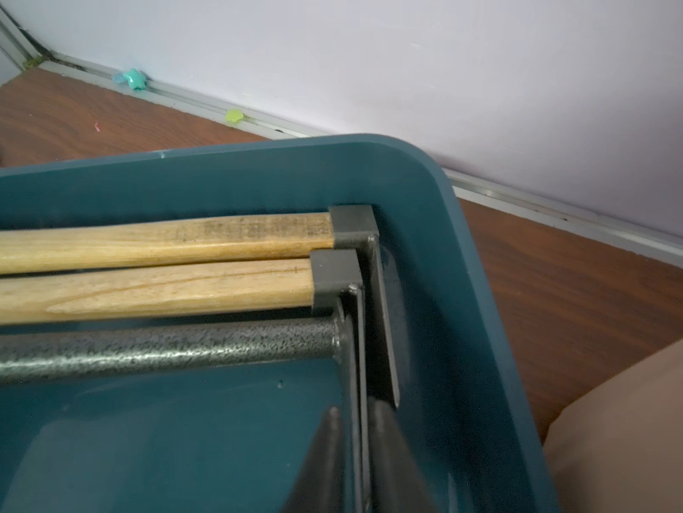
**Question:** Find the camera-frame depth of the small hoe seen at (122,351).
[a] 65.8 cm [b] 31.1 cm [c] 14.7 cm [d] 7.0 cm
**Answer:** c

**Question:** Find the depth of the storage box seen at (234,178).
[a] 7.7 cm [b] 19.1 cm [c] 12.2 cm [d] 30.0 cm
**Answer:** b

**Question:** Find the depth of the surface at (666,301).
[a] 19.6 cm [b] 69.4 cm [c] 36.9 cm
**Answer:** a

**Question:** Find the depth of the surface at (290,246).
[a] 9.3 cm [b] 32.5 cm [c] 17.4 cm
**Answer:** c

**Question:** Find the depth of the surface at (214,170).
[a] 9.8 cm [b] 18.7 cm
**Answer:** b

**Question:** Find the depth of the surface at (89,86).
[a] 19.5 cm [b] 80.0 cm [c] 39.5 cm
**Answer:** c

